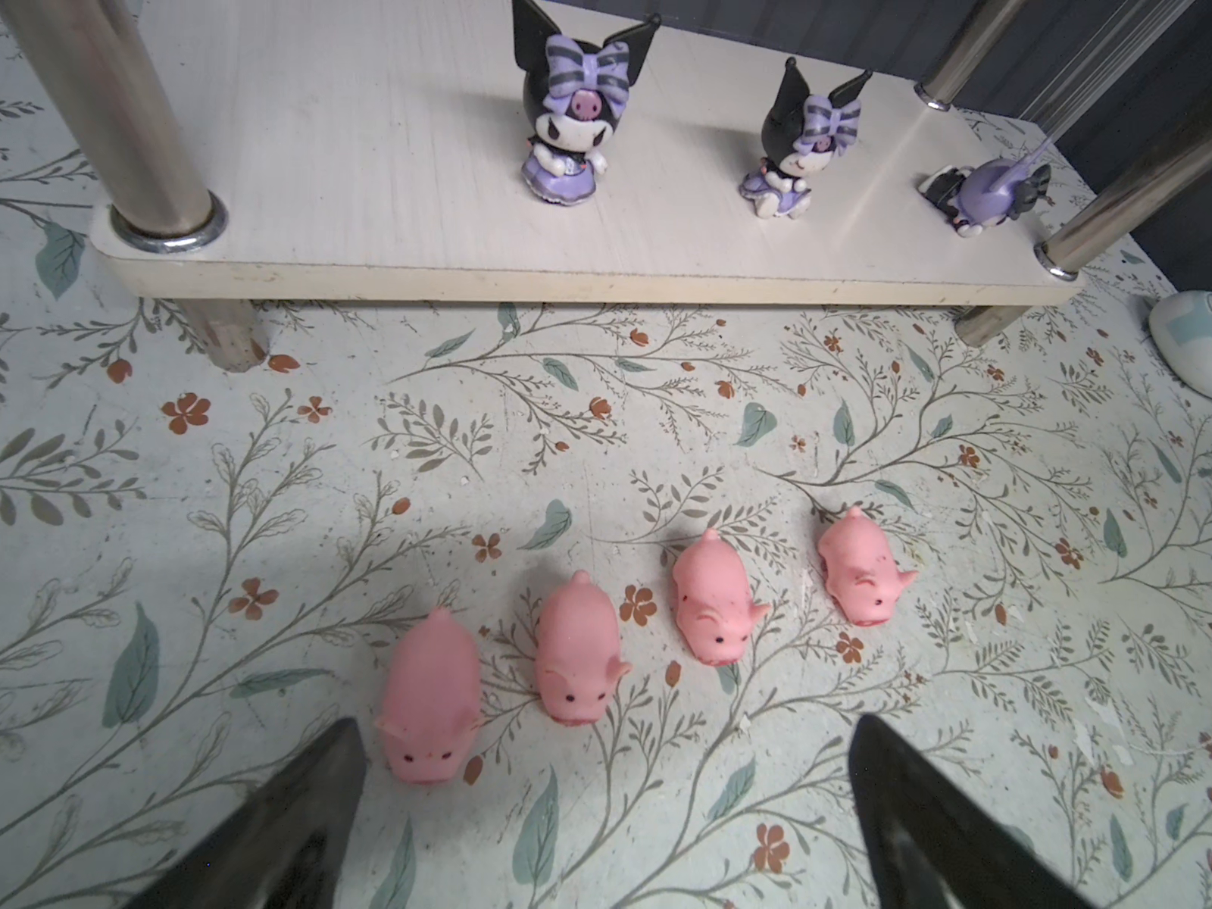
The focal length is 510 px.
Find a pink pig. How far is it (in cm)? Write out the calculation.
Position in the image: (426, 721)
Opposite edges: (386, 684), (481, 709)
Size in pixels = sqrt((481 - 386)**2 + (709 - 684)**2) = 98 px
Physical size ~ 3.1 cm
Depth = focal length * physical size / size in pixels = 510 * 3.1 / 98 = 16.1 cm
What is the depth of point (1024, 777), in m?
0.23
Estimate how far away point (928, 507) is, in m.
0.29
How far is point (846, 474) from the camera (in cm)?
28.7
